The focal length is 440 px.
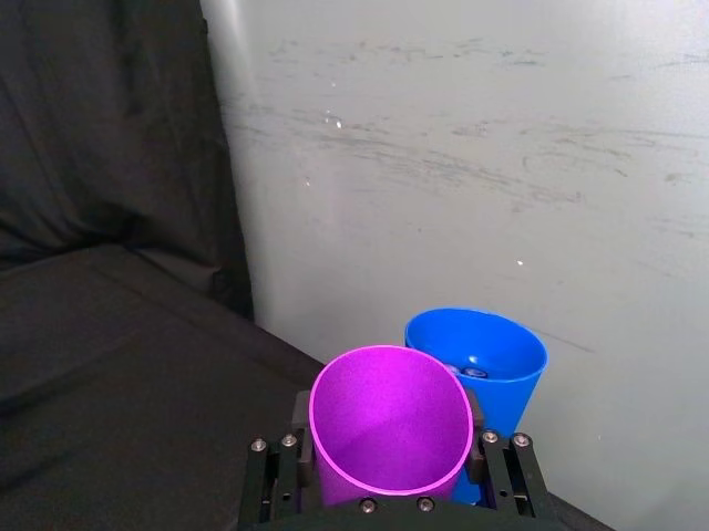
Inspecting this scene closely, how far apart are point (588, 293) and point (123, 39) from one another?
695 millimetres

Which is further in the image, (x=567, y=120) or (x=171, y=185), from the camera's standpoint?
(x=171, y=185)

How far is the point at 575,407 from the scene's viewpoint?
57.7cm

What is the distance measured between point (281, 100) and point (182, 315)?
0.419 meters

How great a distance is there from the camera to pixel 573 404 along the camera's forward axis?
1.890 ft

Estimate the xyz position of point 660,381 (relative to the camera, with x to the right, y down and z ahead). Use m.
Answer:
(0.347, 0.130, 0.489)

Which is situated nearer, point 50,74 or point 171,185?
point 50,74

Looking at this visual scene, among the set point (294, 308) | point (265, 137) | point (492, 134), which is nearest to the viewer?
point (492, 134)

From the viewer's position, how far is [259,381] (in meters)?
0.437

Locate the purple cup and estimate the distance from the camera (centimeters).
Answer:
(389, 426), 17.0 centimeters

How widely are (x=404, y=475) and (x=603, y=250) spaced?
415 millimetres

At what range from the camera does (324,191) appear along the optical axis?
0.763 meters

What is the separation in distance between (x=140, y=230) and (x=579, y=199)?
644 mm

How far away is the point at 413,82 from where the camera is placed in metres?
0.567

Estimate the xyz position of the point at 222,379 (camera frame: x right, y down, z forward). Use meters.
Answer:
(-0.132, 0.115, 0.438)

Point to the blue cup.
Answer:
(487,347)

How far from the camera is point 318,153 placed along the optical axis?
73.6 centimetres

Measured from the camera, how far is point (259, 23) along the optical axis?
0.722 metres

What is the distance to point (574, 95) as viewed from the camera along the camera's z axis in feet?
1.458
